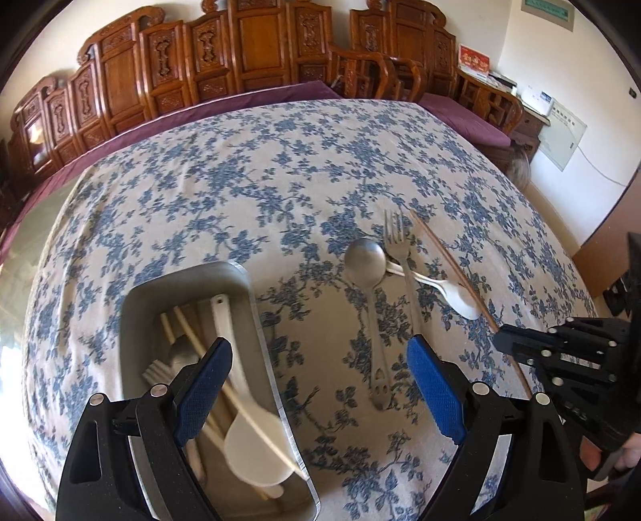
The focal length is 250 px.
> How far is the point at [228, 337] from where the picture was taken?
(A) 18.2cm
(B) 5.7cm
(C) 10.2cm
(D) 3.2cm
(A) 18.2cm
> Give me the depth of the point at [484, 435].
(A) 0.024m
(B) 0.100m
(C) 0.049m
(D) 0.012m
(C) 0.049m
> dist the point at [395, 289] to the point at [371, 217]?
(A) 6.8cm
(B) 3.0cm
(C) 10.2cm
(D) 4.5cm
(C) 10.2cm
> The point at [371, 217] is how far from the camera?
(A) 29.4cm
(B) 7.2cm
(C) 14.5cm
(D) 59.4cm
(A) 29.4cm
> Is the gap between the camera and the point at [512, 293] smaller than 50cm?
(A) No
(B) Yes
(B) Yes
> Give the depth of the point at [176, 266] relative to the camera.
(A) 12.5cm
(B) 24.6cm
(B) 24.6cm
